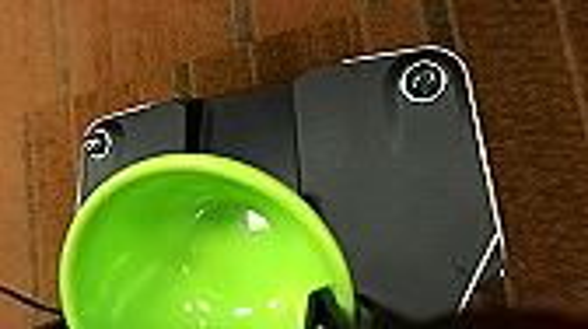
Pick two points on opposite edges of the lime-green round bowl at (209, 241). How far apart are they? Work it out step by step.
True size ≈ 10.9 cm
Endpoints: (68, 241), (334, 241)
Size in pixels = 334 − 68 = 266 px
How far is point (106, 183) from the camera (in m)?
0.130
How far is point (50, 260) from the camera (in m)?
0.950
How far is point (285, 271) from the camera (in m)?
0.149
